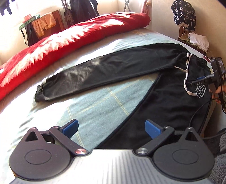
How far away does the red duvet seen at (63,37) sit from the point where this was shot? Answer: Its depth is about 62.8 centimeters.
Work out whether the spot at pixel (27,65) or the spot at pixel (122,84) is the more distant one. Answer: The spot at pixel (27,65) sits farther back.
Along the viewing direction, how far away is the pale blue checked bedcover seen at (98,102)? Answer: Depth: 34.9 centimeters.
